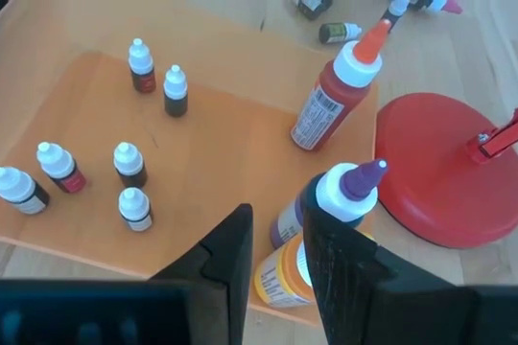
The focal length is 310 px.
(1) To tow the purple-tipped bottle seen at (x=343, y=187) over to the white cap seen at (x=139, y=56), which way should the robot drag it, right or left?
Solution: Left
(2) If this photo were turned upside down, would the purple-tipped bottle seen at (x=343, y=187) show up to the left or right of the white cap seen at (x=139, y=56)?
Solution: Left
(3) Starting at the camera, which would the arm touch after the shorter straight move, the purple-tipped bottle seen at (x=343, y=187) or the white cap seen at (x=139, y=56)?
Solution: The purple-tipped bottle
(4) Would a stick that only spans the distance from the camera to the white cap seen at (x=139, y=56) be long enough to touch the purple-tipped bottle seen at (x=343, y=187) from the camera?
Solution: Yes
